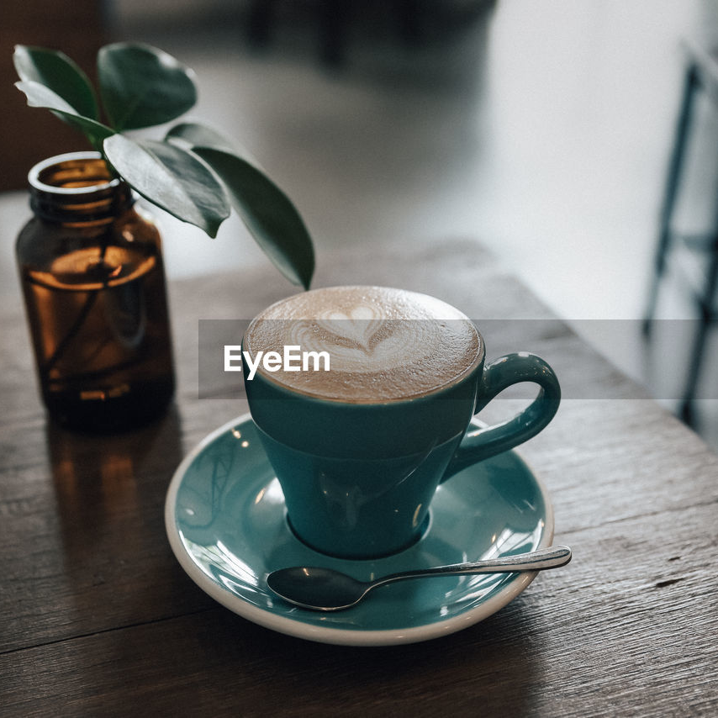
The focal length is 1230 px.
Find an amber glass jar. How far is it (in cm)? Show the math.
Position in the image: (94, 298)
Edges: (71, 154), (118, 430)
Apparent size = √((118 - 71)² + (430 - 154)²) = 280 px
Real size ≈ 12.4 cm
Distance = focal length × real size / apparent size = 1230 × 12.4 / 280 = 54.5 cm
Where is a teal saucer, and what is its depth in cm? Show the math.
Position in the image: (401, 613)
Edges: (168, 529), (549, 545)
Apparent size = √((549 - 168)² + (545 - 529)²) = 381 px
Real size ≈ 14.7 cm
Distance = focal length × real size / apparent size = 1230 × 14.7 / 381 = 47.5 cm
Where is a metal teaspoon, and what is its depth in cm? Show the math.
Position in the image: (355, 591)
Edges: (271, 588), (572, 556)
Apparent size = √((572 - 271)² + (588 - 556)²) = 303 px
Real size ≈ 11.0 cm
Distance = focal length × real size / apparent size = 1230 × 11.0 / 303 = 44.7 cm
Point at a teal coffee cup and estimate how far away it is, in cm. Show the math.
Position in the image: (377, 409)
Edges: (259, 435), (554, 372)
Apparent size = √((554 - 259)² + (435 - 372)²) = 302 px
Real size ≈ 11.0 cm
Distance = focal length × real size / apparent size = 1230 × 11.0 / 302 = 44.8 cm
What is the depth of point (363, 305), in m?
0.477
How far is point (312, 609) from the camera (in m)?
0.441
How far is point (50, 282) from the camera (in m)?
0.536
